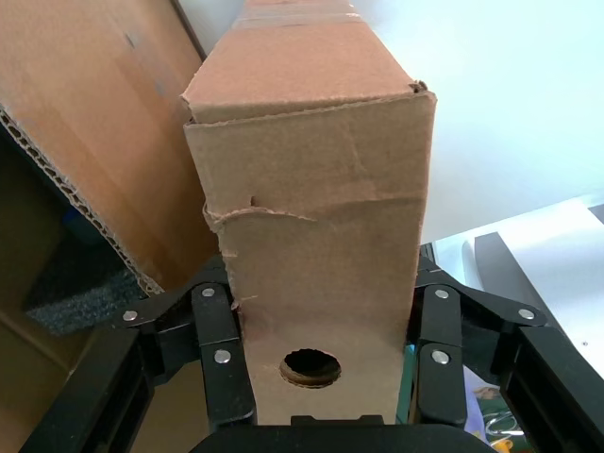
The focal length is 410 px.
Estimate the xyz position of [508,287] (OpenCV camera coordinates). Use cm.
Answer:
(41.6, 12.4, 84.6)

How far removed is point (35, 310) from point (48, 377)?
7.1 cm

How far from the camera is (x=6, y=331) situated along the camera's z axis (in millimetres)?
382

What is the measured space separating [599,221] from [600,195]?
0.065 meters

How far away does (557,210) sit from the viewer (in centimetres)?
94.3

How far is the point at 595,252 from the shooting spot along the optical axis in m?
0.839

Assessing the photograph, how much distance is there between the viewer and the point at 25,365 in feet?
1.281

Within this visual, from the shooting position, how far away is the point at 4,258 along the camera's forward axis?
40.9 cm

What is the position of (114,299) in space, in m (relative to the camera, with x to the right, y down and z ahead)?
(-0.183, 0.071, 0.390)

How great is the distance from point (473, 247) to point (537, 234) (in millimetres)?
132

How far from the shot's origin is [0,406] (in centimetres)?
35.2

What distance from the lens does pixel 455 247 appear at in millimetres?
940

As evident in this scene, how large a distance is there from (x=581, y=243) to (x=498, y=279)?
0.598 feet

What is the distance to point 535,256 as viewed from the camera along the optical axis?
0.876 m

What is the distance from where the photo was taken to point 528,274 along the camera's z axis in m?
0.846

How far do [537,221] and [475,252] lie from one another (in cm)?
15.4

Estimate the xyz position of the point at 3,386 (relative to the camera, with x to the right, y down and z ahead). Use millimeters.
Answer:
(-276, 148, 361)

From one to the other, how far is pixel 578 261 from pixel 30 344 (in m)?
0.932
